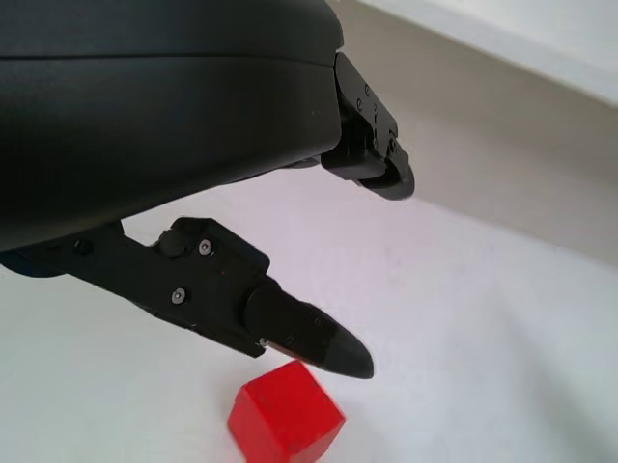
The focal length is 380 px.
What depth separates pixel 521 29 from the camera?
0.34m

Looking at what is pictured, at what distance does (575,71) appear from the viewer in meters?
0.35

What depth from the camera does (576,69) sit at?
34.8 centimetres
